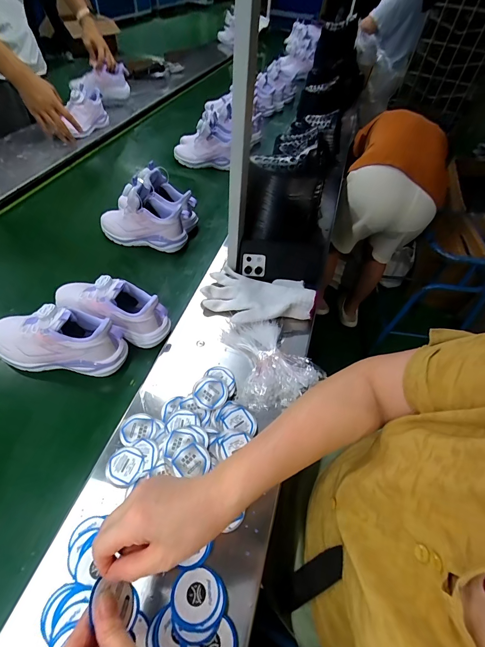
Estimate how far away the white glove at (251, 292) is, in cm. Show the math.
Endpoints: (200, 289), (311, 311)
True size ≈ 21.6 cm
Size in the image = √((311 − 200)² + (311 − 289)²) = 113 px
Focal length ≈ 310 px
Depth = focal length × true size / size in the image = 310 × 21.6 / 113 = 59.3 cm
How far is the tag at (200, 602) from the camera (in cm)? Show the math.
Endpoints: (197, 567), (197, 630)
True size ≈ 6.6 cm
Size in the image = 630 − 567 = 63 px
Depth = focal length × true size / size in the image = 310 × 6.6 / 63 = 32.5 cm
